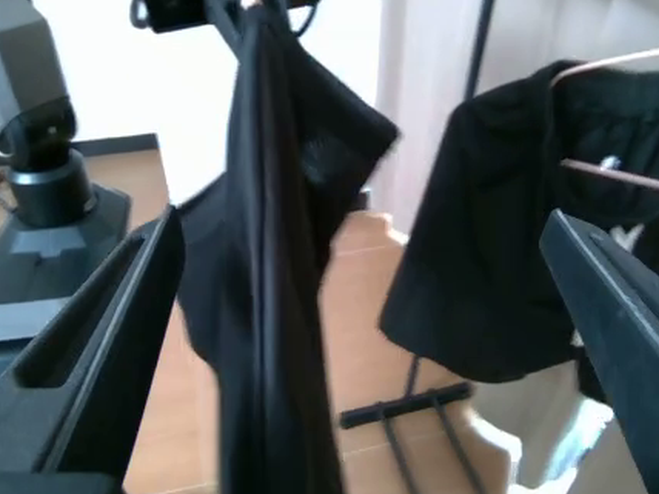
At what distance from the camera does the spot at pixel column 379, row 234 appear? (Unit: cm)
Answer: 180.8
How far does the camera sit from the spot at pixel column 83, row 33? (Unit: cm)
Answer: 212.2
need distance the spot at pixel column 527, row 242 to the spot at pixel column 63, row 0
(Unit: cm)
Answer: 220.1
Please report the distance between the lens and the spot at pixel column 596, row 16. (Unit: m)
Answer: 0.770
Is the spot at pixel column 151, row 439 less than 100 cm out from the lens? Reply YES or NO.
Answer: NO
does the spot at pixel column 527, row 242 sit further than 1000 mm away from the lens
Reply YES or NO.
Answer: NO
